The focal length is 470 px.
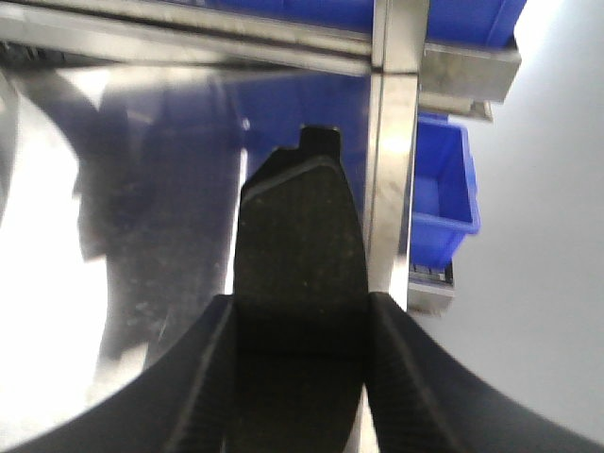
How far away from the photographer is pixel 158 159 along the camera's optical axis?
1.684 feet

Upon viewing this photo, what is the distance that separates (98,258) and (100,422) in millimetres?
386

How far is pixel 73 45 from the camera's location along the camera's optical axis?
0.674 metres

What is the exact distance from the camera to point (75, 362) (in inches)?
13.92

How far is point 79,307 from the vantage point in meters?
0.386

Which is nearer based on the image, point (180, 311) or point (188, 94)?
point (180, 311)

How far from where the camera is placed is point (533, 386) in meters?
1.092

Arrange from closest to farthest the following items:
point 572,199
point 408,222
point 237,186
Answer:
1. point 408,222
2. point 237,186
3. point 572,199

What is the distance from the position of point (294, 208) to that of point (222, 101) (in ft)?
1.656

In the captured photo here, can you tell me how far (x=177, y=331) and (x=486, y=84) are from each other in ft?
1.713

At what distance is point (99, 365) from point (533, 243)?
1.270 metres

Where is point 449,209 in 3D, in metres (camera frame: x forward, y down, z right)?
(1.214, -0.006, 0.387)

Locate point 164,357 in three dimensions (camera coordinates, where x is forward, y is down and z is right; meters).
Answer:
(0.089, 0.028, -0.026)

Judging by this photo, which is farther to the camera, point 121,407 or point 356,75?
point 356,75

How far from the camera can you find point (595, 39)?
6.722 ft

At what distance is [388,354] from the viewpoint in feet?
0.314

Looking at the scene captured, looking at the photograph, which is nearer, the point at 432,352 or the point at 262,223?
the point at 432,352

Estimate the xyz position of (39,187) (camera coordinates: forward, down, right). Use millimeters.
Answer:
(489, -25, -272)

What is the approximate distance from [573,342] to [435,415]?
1.301 m

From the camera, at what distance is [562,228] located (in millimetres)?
1384

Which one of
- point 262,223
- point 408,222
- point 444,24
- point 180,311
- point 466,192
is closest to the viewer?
point 262,223

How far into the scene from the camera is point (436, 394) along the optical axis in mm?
73

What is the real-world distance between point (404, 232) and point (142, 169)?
0.927ft
